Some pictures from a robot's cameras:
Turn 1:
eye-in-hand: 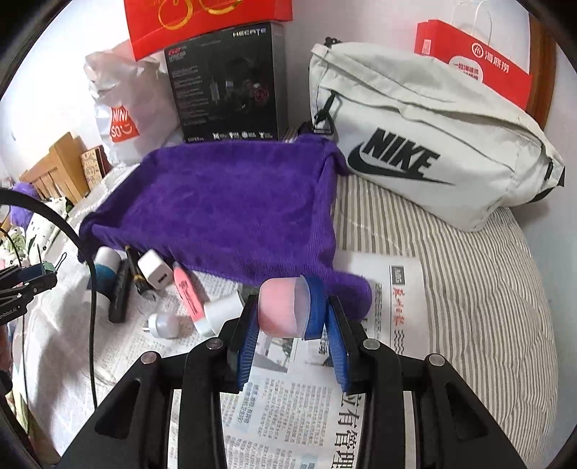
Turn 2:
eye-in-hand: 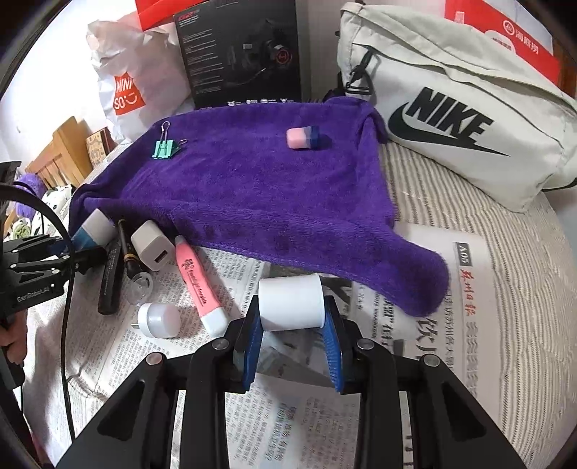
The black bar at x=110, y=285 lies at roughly 134 mm from the camera.
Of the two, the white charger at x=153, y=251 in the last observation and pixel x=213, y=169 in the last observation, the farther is pixel x=213, y=169 in the last observation.
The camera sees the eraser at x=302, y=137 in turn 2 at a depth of 214 mm.
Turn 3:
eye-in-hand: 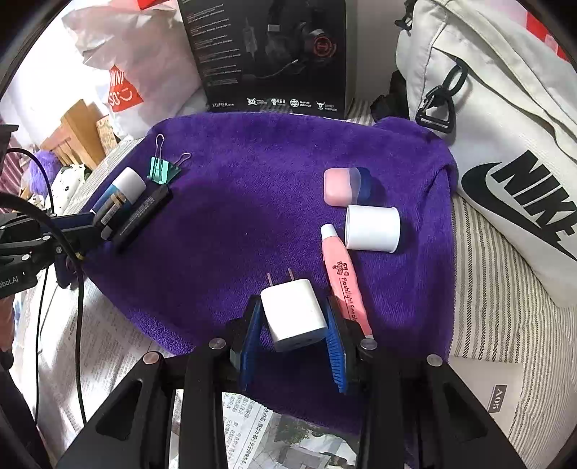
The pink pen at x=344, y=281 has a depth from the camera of 121 mm.
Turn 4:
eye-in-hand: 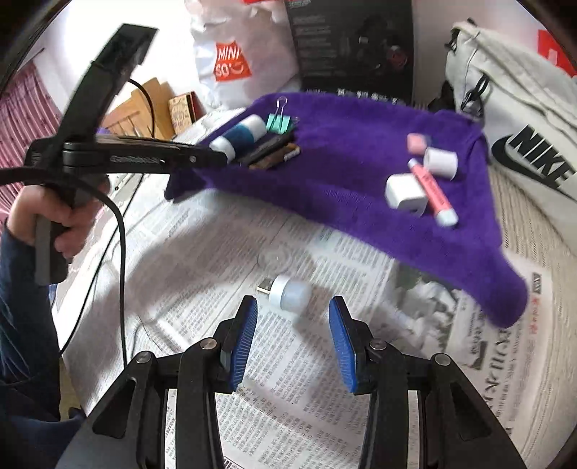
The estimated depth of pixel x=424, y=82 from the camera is 283 mm.
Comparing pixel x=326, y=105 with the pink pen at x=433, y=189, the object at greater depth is pixel x=326, y=105.
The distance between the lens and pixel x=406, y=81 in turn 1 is 199 mm.
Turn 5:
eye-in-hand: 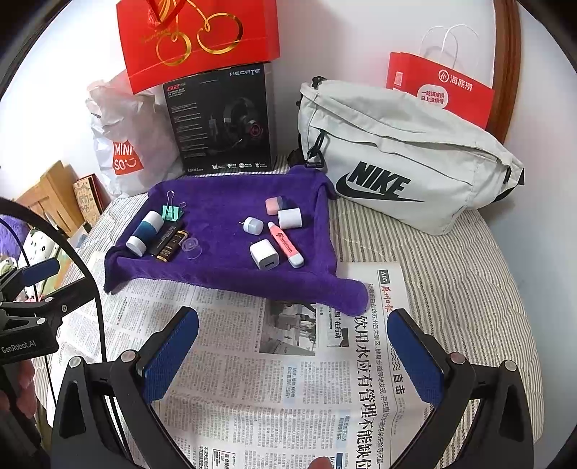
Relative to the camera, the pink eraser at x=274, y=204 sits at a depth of 343 mm.
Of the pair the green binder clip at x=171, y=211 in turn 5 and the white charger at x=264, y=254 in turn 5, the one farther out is the green binder clip.
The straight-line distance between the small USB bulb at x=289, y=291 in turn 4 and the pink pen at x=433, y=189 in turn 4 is 153 mm.
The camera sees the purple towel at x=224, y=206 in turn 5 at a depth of 374 mm.
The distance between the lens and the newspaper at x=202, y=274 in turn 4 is 178 mm.
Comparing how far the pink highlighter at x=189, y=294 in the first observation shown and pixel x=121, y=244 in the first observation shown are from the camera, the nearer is the pink highlighter at x=189, y=294 in the first observation shown.
